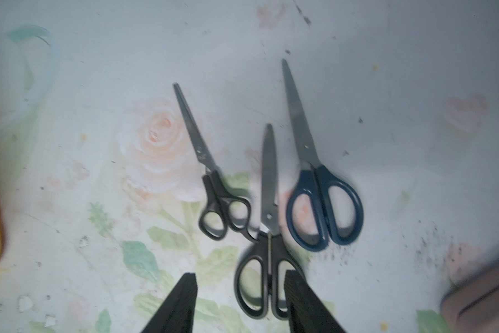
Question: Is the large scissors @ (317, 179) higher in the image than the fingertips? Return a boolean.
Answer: true

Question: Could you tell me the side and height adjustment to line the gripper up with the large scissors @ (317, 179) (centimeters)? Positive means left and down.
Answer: -7.6, -0.3

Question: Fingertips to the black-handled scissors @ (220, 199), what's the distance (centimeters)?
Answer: 9.3

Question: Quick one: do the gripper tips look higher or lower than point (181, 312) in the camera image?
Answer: higher

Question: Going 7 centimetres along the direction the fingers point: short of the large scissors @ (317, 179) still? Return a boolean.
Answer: true

